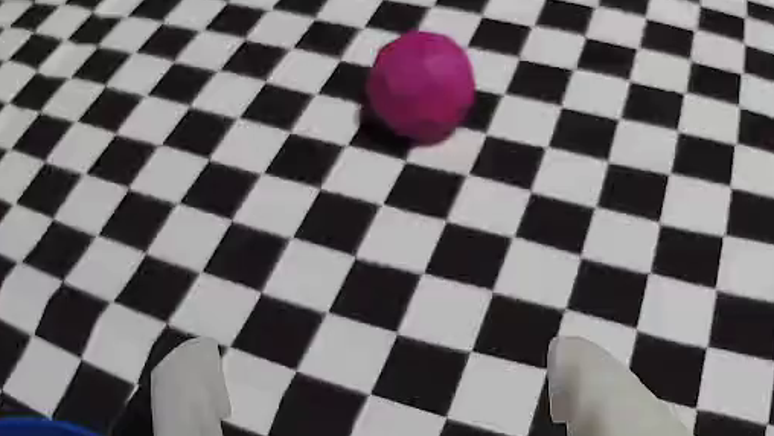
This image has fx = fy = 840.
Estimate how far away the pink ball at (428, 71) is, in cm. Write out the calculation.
Actual size ≈ 3.3 cm
Endpoints: (400, 135), (444, 36)
Apparent size = √((444 − 400)² + (135 − 36)²) = 108 px
Depth = focal length × actual size / apparent size = 840 × 3.3 / 108 = 25.7 cm
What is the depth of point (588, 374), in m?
0.109
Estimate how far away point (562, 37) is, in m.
0.302
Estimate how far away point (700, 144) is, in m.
0.267
